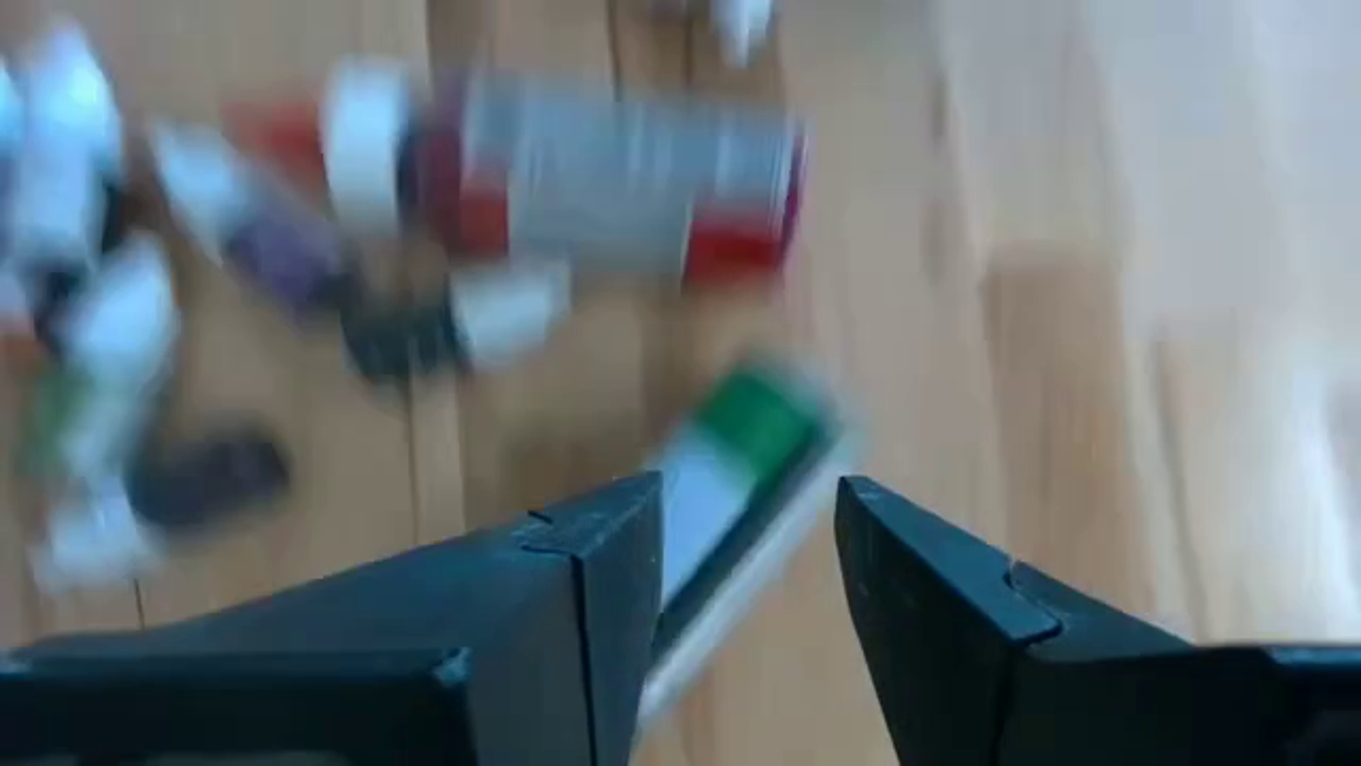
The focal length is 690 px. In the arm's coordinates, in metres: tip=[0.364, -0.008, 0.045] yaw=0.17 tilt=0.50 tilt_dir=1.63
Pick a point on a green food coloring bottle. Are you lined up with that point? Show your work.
Green food coloring bottle: at (732, 460)
Spot straight below the gripper: (728, 496)
Offset right in the picture ≈ 0.001 m
Offset up in the picture ≈ 0.008 m
Picture right, in the arm's axes = (cos(yaw), sin(yaw)) = (cos(0.17), sin(0.17)) = (0.986, 0.169)
Picture up, in the arm's axes = (-sin(yaw), cos(yaw)) = (-0.169, 0.986)
Move = offset right · picture right + offset up · picture up = 0.001 · (0.986, 0.169) + 0.008 · (-0.169, 0.986) = (0.000, 0.008) m
Goal = tip + move = (0.364, -0.008) + (0.000, 0.008) = (0.364, 0.000) m
Length of the move = √(0.000² + 0.008²) = 0.008 m
Lined up (within 0.02 m)? 0.008 < 0.02, so yes
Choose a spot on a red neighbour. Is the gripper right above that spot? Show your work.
Red neighbour: at (575, 173)
Spot straight below the gripper: (728, 496)
Offset right in the picture ≈ -0.033 m
Offset up in the picture ≈ 0.063 m
Picture right, in the arm's axes = (cos(yaw), sin(yaw)) = (cos(0.17), sin(0.17)) = (0.986, 0.169)
Picture up, in the arm's axes = (-sin(yaw), cos(yaw)) = (-0.169, 0.986)
Move = offset right · picture right + offset up · picture up = -0.033 · (0.986, 0.169) + 0.063 · (-0.169, 0.986) = (-0.043, 0.057) m
Goal = tip + move = (0.364, -0.008) + (-0.043, 0.057) = (0.321, 0.049) m
Length of the move = √((-0.043)² + 0.057²) = 0.071 m
Lined up (within 0.02 m)? 0.071 ≥ 0.02, so no
